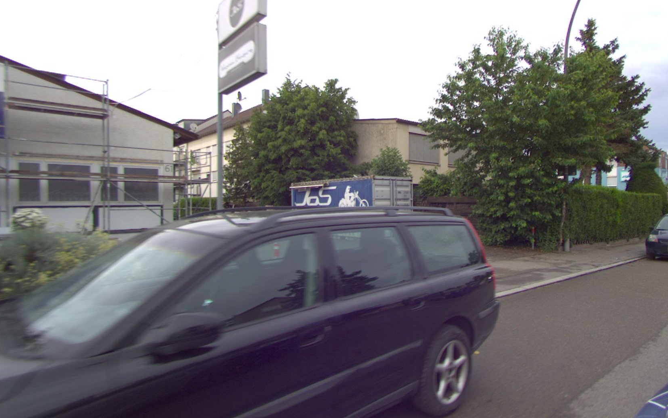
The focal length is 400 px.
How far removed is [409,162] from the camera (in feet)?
74.0

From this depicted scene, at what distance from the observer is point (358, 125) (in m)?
24.2

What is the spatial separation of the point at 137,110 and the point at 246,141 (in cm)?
1306

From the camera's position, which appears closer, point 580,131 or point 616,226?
point 580,131

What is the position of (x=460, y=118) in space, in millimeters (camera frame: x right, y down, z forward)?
(4308, -2945, 13470)

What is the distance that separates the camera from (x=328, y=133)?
75.4ft

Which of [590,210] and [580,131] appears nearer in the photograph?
[580,131]

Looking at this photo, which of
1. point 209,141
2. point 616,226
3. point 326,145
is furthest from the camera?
point 209,141

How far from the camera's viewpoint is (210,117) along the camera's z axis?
1965 inches

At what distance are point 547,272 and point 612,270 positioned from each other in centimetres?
204

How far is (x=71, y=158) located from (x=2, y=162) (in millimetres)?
1770

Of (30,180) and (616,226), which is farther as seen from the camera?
(616,226)

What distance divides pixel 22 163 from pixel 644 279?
17057 millimetres

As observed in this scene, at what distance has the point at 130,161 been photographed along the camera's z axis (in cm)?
1427

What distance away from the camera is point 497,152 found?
12378mm

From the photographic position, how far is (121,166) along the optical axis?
564 inches

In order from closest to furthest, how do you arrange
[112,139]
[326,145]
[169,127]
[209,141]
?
[112,139] → [169,127] → [326,145] → [209,141]

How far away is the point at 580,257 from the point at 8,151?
17.1 m

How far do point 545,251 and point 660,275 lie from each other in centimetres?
380

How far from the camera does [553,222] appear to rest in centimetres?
1327

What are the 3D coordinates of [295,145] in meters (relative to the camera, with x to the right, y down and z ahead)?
(-2.04, -3.27, 21.20)

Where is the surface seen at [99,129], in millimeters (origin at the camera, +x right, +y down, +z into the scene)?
(-8064, -2627, 13826)

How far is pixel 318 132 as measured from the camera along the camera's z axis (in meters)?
22.1
